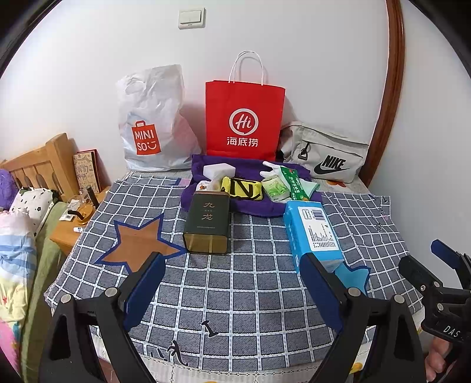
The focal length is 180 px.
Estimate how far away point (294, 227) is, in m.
0.338
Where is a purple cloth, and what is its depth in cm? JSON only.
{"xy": [256, 206], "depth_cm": 40.9}
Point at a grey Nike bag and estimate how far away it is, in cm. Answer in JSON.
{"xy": [327, 155], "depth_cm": 52.7}
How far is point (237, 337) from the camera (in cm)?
22.5
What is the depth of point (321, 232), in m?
0.322
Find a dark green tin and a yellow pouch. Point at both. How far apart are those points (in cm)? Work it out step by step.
Dark green tin: pixel (207, 225), depth ≈ 31.5 cm
Yellow pouch: pixel (241, 188), depth ≈ 46.6 cm
Difference across the image ≈ 10.3 cm
Depth difference = 46.6 - 31.5 = 15.1 cm
Distance = √(difference across the image² + depth difference²) = √(10.3² + 15.1²) = 18.3 cm
